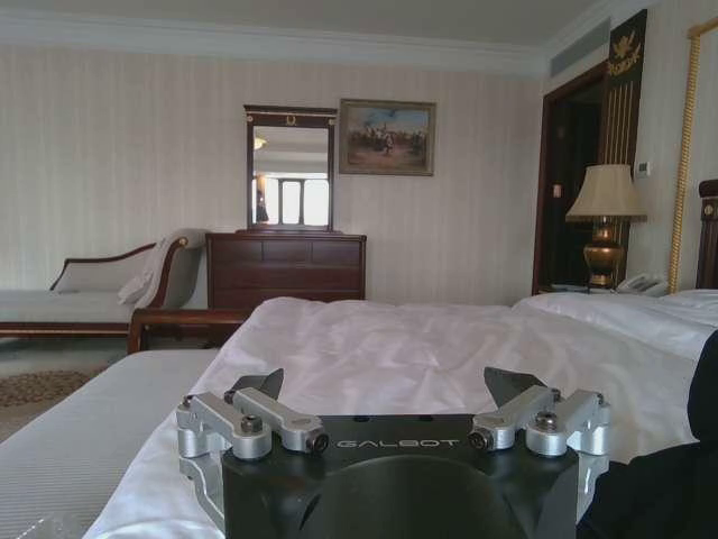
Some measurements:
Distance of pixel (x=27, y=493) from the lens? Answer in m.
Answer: 0.78
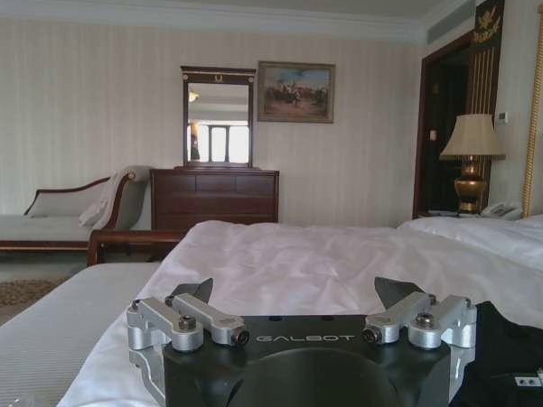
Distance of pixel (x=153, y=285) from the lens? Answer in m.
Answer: 0.80
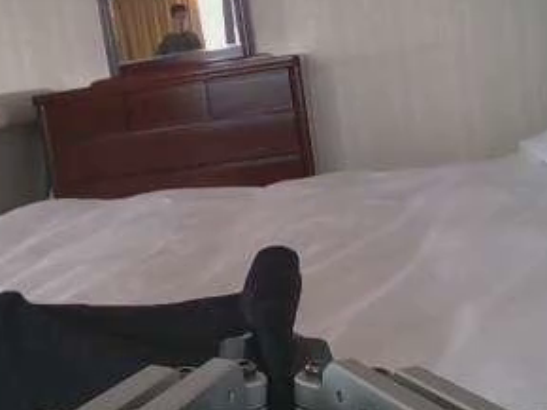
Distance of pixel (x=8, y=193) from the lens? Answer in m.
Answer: 3.17
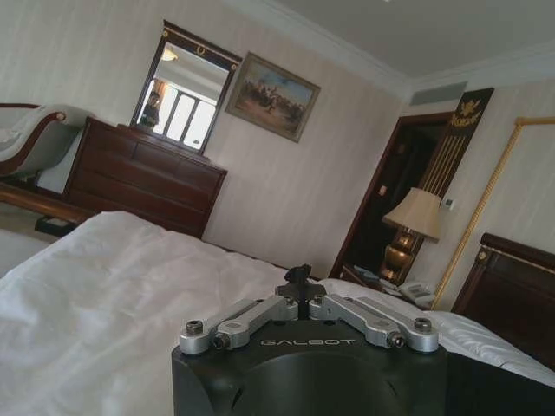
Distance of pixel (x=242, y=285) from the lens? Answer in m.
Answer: 1.20
